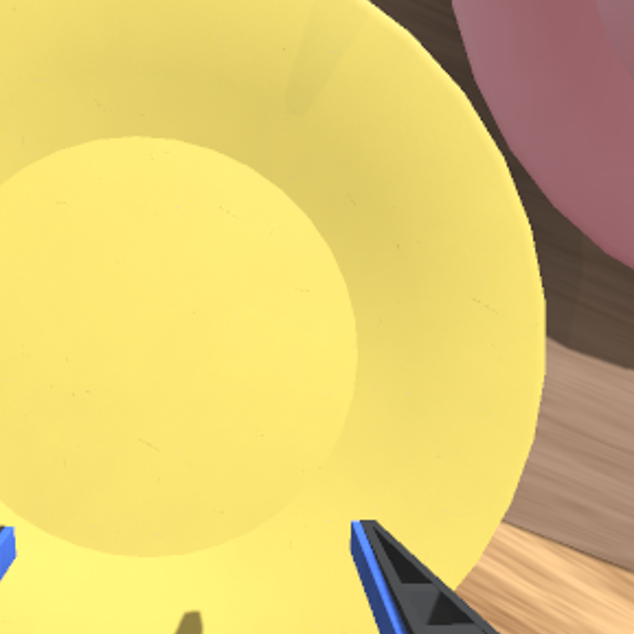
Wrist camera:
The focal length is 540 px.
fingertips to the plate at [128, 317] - 0.087 m
